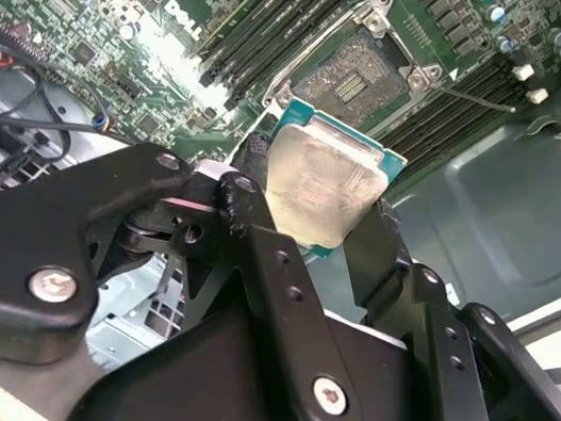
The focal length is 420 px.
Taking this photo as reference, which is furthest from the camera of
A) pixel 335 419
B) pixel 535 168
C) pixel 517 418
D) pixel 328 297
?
pixel 328 297

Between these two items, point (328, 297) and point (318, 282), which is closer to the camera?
point (328, 297)

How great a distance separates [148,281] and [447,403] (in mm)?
228

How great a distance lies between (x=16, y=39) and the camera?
0.869 ft

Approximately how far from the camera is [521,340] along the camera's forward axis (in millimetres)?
189

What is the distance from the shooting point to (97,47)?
26.9 centimetres

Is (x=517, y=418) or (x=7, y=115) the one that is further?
(x=7, y=115)

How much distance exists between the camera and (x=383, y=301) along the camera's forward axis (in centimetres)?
12.1

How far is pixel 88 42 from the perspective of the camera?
0.877 feet

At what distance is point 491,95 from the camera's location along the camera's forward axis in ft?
0.896

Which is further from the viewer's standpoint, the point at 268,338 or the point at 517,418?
the point at 517,418

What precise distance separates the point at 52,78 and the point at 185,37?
96 millimetres

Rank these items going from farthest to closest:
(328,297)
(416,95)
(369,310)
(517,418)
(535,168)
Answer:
(328,297) > (416,95) > (535,168) > (369,310) > (517,418)

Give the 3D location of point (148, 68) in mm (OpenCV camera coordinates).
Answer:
(-85, -92, 275)

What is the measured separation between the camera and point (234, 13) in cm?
24.9

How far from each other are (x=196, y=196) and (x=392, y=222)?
0.068 m

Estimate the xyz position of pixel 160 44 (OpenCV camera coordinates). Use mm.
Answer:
(-75, -104, 266)

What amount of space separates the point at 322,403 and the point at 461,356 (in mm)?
42

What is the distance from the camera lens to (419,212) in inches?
11.57

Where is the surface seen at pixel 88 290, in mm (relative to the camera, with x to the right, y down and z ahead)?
(-29, 12, 64)

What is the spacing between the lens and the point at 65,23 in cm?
26.2
